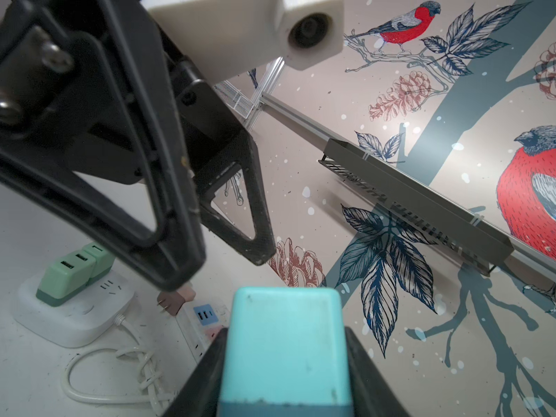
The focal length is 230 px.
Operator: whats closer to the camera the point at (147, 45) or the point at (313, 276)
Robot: point at (147, 45)
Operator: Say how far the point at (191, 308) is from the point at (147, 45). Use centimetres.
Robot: 37.8
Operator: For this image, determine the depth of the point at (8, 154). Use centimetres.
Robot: 7.0
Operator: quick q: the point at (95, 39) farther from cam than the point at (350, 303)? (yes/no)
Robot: no
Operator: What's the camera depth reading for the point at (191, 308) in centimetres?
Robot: 38.0
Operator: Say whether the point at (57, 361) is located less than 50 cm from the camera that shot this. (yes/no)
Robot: yes
